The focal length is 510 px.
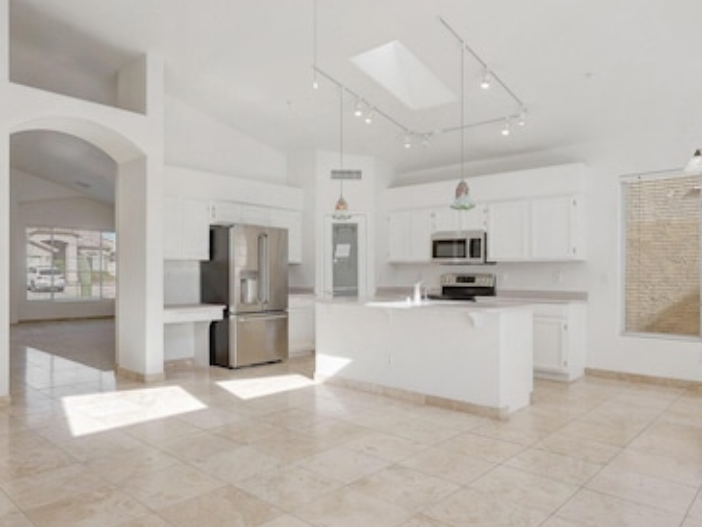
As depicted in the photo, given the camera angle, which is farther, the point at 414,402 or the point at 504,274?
the point at 504,274

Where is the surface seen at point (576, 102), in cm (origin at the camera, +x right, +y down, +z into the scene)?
(240, -173, 588)

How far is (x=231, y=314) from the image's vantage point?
21.5ft

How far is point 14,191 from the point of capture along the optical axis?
36.4 feet

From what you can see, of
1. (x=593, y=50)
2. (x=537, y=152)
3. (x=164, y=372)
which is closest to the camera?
(x=593, y=50)

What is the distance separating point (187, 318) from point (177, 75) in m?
3.02

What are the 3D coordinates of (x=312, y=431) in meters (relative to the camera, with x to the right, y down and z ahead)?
(-0.32, 1.34, 3.99)

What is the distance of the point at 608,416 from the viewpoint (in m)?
4.79

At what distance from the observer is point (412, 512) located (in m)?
2.69

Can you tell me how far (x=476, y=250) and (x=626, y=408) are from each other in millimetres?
2738

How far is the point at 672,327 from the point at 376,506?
507 cm

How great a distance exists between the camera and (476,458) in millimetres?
3535

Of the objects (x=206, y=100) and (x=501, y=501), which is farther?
(x=206, y=100)

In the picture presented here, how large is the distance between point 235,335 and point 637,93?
5.24 m

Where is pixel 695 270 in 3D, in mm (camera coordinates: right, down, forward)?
(3852, 94, 6199)

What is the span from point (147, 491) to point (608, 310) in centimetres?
577

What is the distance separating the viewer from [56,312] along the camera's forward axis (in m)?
12.0

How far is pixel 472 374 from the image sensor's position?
15.2ft

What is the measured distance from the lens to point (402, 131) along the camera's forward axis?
706 centimetres

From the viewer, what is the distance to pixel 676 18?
170 inches

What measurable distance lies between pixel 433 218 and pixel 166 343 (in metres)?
4.20

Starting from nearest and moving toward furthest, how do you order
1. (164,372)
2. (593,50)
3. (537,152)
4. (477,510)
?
(477,510), (593,50), (164,372), (537,152)
